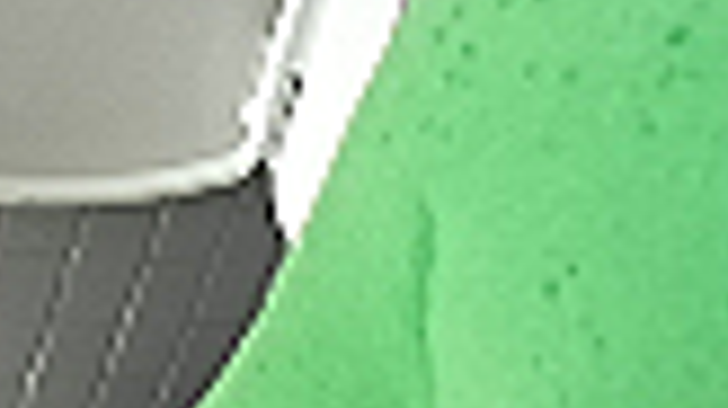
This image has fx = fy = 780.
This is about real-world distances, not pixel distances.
Q: Tell me the distance between the point at (324, 4) and the point at (226, 217). Reply in plain English.
A: The distance is about 0.456 m.
Q: In terms of distance to the camera, which is greater: the point at (137, 164) or the point at (57, 243)? Reply in plain English.
A: Probably the point at (57, 243).
Q: What's the camera's distance to the point at (137, 288)? Reply in plain English.
A: I'd say 0.880 m.
Q: Give me the depth of the point at (128, 368). Reply in plain English.
A: The depth is 0.918 m.
Q: What distance separates the point at (226, 217) from the camera? Reply in plain English.
A: The depth is 0.897 m.
